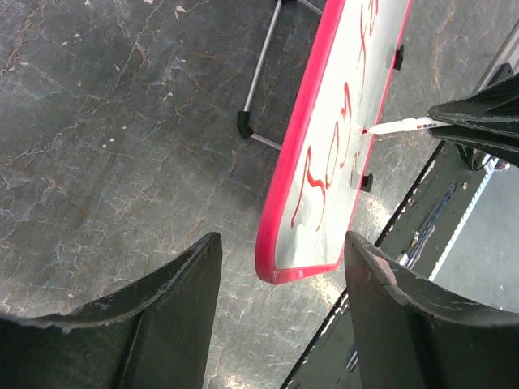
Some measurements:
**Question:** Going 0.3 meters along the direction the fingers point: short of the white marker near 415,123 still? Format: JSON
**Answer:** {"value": false}

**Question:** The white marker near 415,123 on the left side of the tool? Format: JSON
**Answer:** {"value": false}

